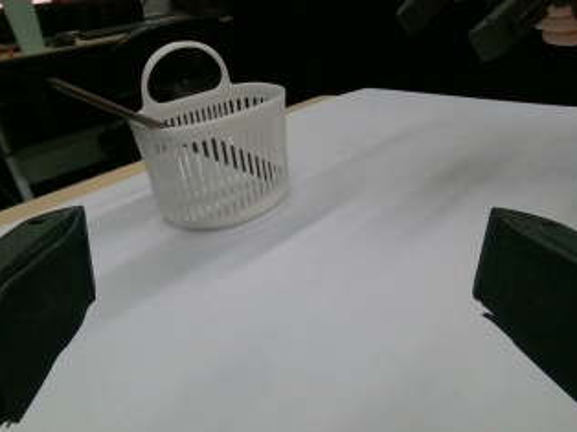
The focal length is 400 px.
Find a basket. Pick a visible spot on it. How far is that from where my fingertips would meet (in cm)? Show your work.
Where the fingertips would meet: at (291, 227), depth ~ 11.2 cm
Basket: at (215, 157), depth ~ 30.9 cm
Forward = object depth - fingertip depth = 30.9 - 11.2 = 19.7 cm
Right of the fingertips ~ -4.0 cm
Down from the fingertips ~ -5.1 cm
Total distance = sqrt(forward**2 + right**2 + down**2) = sqrt(19.7**2 + (-4.0)**2 + (-5.1)**2) = 20.7 cm
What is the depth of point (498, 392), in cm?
18.7
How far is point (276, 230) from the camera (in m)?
0.34
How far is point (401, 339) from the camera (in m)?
0.22
